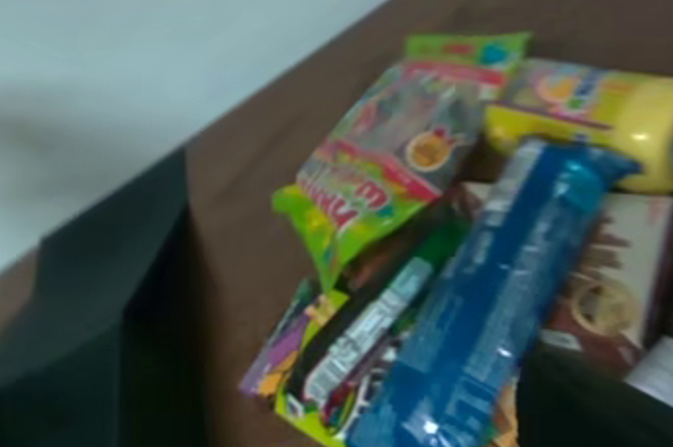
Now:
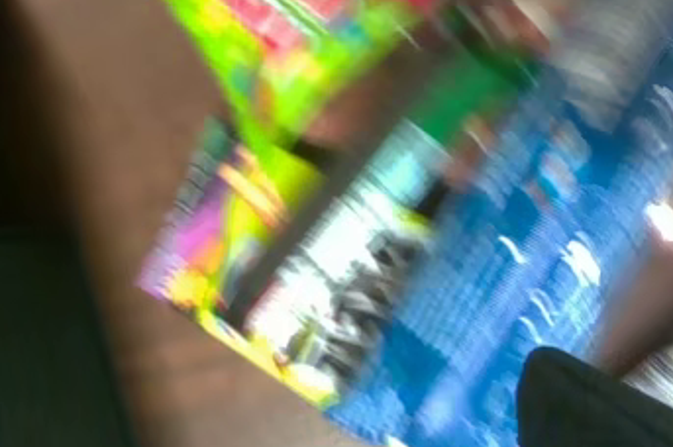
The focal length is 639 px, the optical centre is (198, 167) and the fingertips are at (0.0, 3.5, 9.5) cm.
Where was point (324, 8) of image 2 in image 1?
[373, 201]
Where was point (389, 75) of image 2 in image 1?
[408, 238]
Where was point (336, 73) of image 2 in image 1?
[376, 235]
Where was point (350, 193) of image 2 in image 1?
[379, 298]
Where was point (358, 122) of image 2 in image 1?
[388, 266]
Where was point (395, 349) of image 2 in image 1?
[393, 379]
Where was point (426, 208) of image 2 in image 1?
[419, 301]
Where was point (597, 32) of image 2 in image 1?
[498, 187]
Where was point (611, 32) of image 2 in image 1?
[504, 186]
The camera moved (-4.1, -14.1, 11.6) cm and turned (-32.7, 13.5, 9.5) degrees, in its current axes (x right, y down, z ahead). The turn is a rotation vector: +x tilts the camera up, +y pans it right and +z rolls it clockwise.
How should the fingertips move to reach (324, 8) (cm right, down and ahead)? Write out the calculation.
In image 1: (373, 201)
Lens distortion: small
With the camera's turn undone = (373, 201) rotated by (32.7, -13.5, -9.5) degrees = (199, -212)
Disparity in y = -212 − 8 = -220 px
Pixels from centre = -212 − 167 = -379 px
Depth = (focal length × move down − pixels from centre × move ahead) / disparity = (639 × (-14.1) − (-379) × 11.6) / (-220) = (-9009.9 − (-4396.4)) / (-220) = -4613.5 / (-220) = 21.0 cm
Right of the camera = (x − centre x) × depth / focal length = (324 − 198) × 21.0 / 639 = 4.1 cm
Down from the camera = (y − centre y) × depth / focal length = (8 − 167) × 21.0 / 639 = -5.2 cm
Offset = (right, down, depth) − fingertips = (4.1, -5.2, 21.0) − (0.0, 3.5, 9.5) = (4.1, -8.7, 11.5) cm
Between the fingers? no
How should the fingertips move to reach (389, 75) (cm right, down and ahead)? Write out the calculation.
In image 1: (408, 238)
Lens distortion: small
With the camera's turn undone = (408, 238) rotated by (32.7, -13.5, -9.5) degrees = (239, -171)
Disparity in y = -171 − 75 = -246 px
Pixels from centre = -171 − 167 = -338 px
Depth = (focal length × move down − pixels from centre × move ahead) / disparity = (639 × (-14.1) − (-338) × 11.6) / (-246) = (-9009.9 − (-3920.8)) / (-246) = -5089.1 / (-246) = 20.7 cm
Right of the camera = (x − centre x) × depth / focal length = (389 − 198) × 20.7 / 639 = 6.2 cm
Down from the camera = (y − centre y) × depth / focal length = (75 − 167) × 20.7 / 639 = -3.0 cm
Offset = (right, down, depth) − fingertips = (6.2, -3.0, 20.7) − (0.0, 3.5, 9.5) = (6.2, -6.5, 11.2) cm
Between the fingers? no
